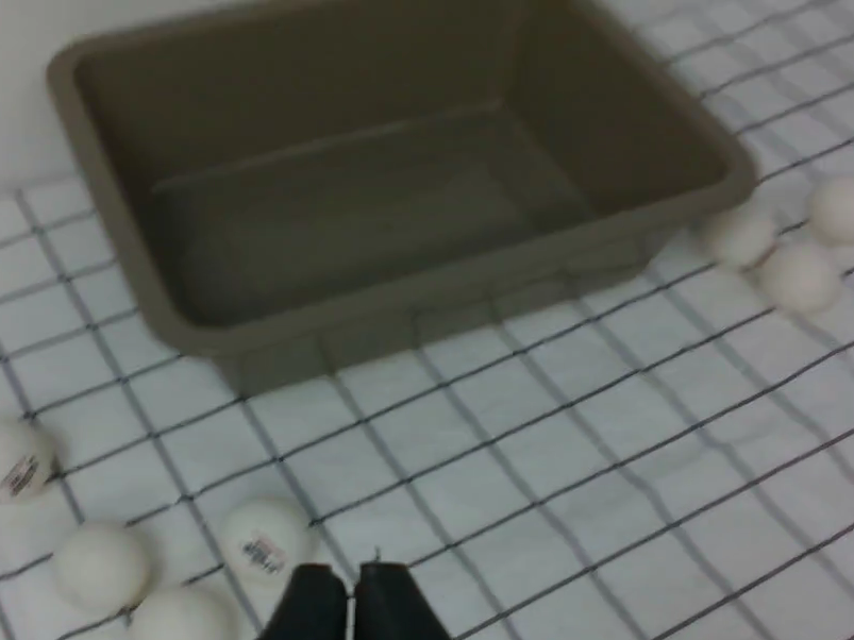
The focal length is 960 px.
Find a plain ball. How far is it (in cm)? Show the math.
Pixel: (842, 203)
Edge pixels: (846, 177), (846, 245)
Size in the image = 245 - 177 = 68 px
Physical size ≈ 4.5 cm
Distance = focal length × physical size / size in the image = 960 × 4.5 / 68 = 63.5 cm
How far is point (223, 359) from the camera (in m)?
0.42
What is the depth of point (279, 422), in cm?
49.9
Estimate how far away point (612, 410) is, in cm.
51.9
